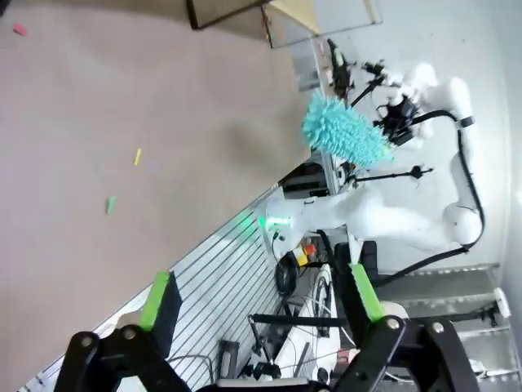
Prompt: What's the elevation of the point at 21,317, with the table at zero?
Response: 0.0 cm

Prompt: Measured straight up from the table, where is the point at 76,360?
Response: 25.0 cm

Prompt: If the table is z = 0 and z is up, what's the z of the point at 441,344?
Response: 35.4 cm

